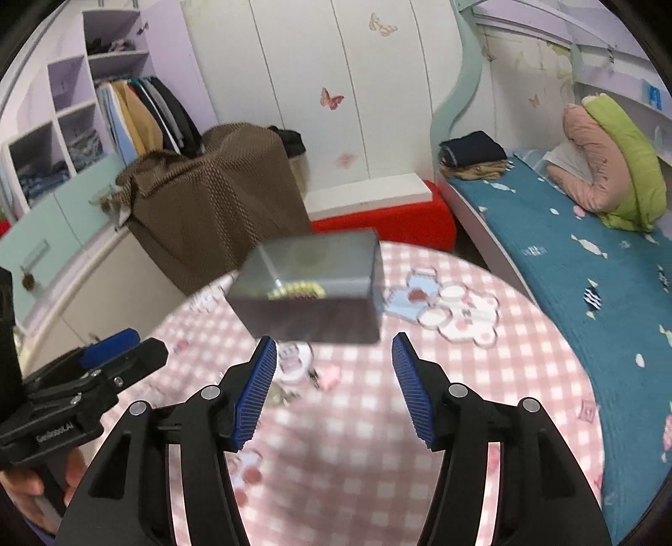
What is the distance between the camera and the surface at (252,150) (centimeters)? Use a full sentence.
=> The distance from the camera to the surface at (252,150) is 78.0 cm.
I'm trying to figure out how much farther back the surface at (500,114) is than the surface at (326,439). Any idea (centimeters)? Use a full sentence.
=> Along the viewing axis, the surface at (500,114) lies beyond the surface at (326,439) by 83.2 cm.
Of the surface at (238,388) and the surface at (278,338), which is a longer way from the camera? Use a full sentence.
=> In this photo, of the surface at (238,388) and the surface at (278,338), the more distant one is the surface at (278,338).
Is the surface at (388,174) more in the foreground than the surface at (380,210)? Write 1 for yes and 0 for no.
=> 0
